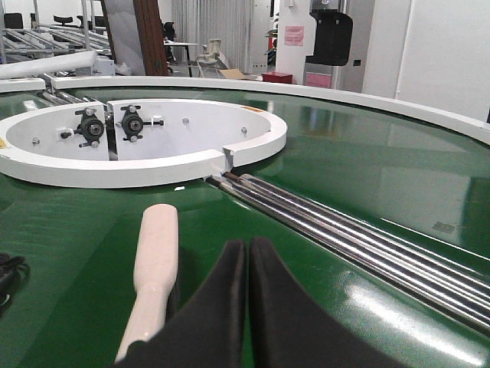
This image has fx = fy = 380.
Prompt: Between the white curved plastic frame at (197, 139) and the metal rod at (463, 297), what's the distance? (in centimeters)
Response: 85.6 cm

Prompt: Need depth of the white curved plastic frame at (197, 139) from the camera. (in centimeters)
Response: 112.8 cm

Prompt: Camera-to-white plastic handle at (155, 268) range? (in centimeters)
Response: 31.3 cm

